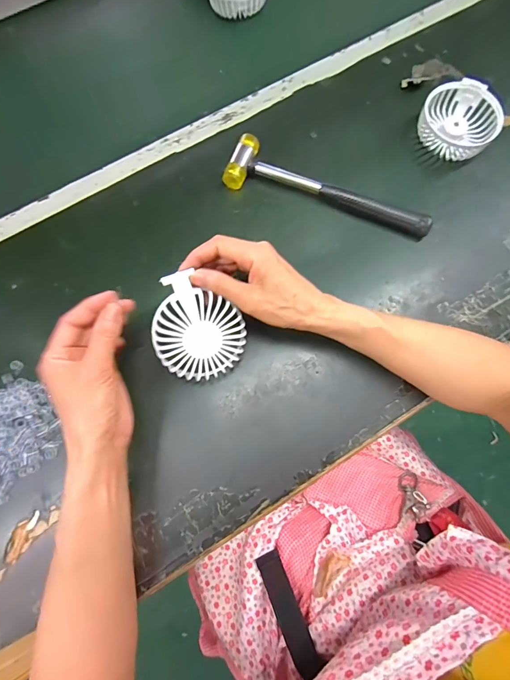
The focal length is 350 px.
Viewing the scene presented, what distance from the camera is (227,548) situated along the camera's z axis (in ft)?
1.291

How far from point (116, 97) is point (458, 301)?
0.765 meters

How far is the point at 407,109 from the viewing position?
44.9 centimetres

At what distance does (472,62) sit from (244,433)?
0.567 metres

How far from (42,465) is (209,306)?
0.737ft

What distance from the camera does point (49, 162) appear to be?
0.747 m

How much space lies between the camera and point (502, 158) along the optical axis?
0.432 meters

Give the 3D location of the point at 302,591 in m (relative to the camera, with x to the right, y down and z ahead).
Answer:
(0.049, 0.258, 0.358)

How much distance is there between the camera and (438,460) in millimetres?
1013

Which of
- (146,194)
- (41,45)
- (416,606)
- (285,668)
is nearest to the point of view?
(416,606)

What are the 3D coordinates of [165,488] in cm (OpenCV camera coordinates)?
(-8.7, 14.3, 33.9)

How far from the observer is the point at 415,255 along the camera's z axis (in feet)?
1.297

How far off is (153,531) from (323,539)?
0.178 m

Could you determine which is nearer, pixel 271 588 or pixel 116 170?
pixel 271 588

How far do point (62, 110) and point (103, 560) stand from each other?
2.672ft

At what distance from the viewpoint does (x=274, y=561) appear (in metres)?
0.363

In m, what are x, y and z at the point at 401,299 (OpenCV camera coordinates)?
(0.162, -0.045, 0.387)

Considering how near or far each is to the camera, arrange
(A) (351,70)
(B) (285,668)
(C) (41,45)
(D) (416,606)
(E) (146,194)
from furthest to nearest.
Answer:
(C) (41,45), (A) (351,70), (E) (146,194), (B) (285,668), (D) (416,606)

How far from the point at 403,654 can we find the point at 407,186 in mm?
448

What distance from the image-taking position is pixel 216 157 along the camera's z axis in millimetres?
419

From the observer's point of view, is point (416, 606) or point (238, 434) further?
point (238, 434)

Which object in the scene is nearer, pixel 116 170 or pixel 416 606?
pixel 416 606

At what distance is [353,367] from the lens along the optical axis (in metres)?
0.368
